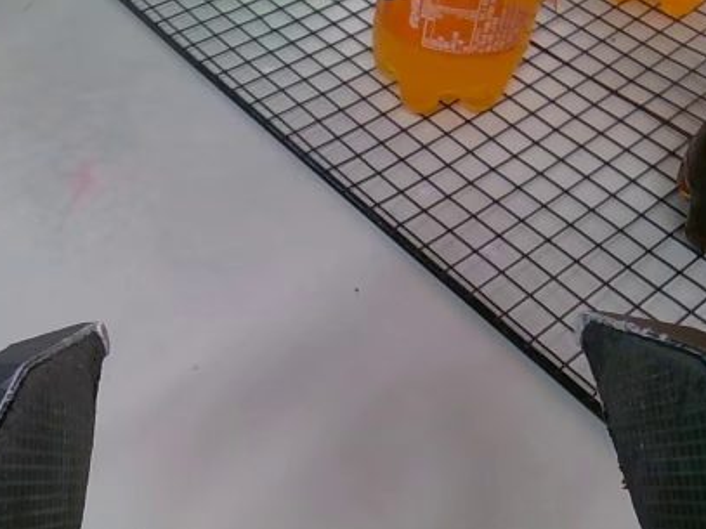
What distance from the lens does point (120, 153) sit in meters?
0.272

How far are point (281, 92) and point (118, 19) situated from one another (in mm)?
96

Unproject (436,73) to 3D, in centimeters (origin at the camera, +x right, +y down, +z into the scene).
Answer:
(3.2, -7.4, 27.9)

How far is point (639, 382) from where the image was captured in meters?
0.091

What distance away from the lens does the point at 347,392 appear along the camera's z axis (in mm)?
214

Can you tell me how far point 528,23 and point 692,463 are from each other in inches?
8.80

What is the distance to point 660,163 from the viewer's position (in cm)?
29.3

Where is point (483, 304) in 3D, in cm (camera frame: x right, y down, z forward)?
(4.4, 1.4, 23.9)

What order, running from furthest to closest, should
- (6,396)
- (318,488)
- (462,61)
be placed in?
(462,61) > (318,488) > (6,396)

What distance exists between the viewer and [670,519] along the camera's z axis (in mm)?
83

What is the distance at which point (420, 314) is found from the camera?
0.774 feet

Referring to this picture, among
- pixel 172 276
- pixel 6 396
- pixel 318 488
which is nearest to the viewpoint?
pixel 6 396

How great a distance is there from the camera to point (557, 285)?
0.249m

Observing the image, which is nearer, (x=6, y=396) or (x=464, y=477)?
(x=6, y=396)

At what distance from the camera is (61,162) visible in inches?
10.49

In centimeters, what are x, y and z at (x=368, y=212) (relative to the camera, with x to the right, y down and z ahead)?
(0.5, -1.9, 26.2)

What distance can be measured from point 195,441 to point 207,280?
6.1cm

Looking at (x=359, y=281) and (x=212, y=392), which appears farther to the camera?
(x=359, y=281)

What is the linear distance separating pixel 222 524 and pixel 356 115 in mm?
182

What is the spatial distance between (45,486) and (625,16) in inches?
14.14

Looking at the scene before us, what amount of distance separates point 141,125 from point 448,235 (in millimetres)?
134

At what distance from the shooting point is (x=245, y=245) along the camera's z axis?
24.8 centimetres

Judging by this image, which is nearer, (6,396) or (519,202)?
(6,396)
